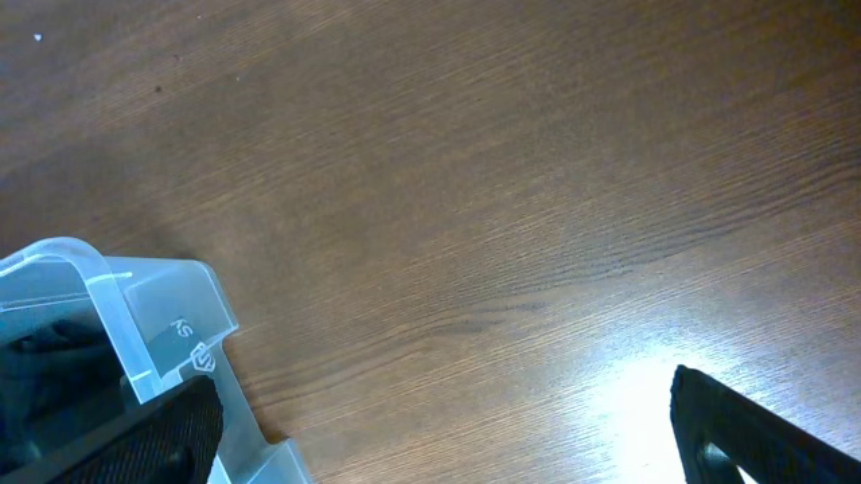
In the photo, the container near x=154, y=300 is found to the left of the gripper.
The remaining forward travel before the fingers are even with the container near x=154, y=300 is 15.6cm.
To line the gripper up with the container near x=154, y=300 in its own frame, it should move 17.0cm left and 7.4cm down.
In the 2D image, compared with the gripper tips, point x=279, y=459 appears lower.
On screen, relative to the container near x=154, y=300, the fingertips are lower.
